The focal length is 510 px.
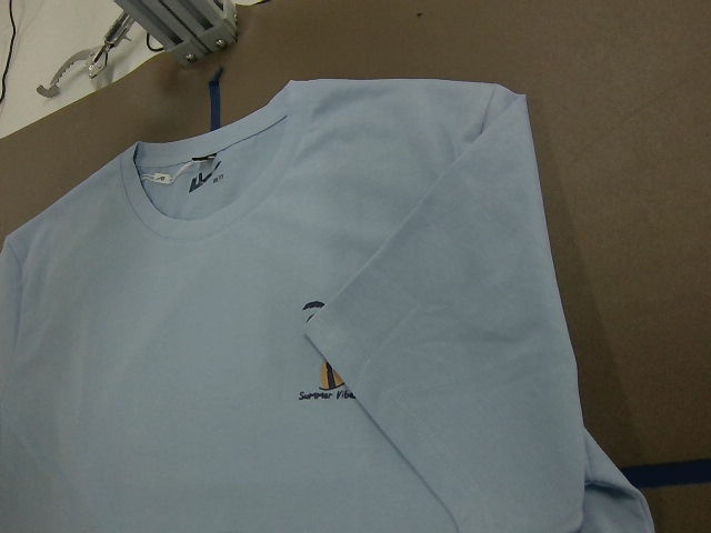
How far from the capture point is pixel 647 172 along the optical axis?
0.922ft

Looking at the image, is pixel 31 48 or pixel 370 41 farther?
pixel 31 48

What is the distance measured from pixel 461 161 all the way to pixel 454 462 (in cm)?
17.9

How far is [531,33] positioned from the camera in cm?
33.8

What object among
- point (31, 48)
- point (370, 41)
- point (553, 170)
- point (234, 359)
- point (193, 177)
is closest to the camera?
point (553, 170)

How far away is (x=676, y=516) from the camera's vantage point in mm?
230

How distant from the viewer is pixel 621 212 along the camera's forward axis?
0.918 ft

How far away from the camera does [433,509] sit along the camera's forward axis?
27.2 cm

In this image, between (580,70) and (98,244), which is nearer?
(580,70)

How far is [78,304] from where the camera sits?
1.437 ft

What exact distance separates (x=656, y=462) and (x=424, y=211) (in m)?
0.18

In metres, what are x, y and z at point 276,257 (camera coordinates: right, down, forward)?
(-0.058, -0.006, 0.367)

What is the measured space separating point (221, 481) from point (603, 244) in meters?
0.27

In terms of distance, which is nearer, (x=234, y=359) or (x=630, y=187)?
(x=630, y=187)

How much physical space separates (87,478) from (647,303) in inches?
15.30

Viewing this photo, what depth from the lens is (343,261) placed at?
13.48 inches

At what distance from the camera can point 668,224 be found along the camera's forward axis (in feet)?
0.88

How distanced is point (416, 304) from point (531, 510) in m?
0.12

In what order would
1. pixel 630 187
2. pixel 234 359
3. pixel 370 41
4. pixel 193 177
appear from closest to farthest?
pixel 630 187, pixel 234 359, pixel 370 41, pixel 193 177

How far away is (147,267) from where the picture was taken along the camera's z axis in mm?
418

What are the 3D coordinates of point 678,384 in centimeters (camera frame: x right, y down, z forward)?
(15.3, 5.7, 24.5)

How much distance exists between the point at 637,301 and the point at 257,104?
315 millimetres

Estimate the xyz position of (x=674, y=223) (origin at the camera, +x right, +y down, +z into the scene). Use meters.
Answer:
(0.166, -0.021, 0.267)
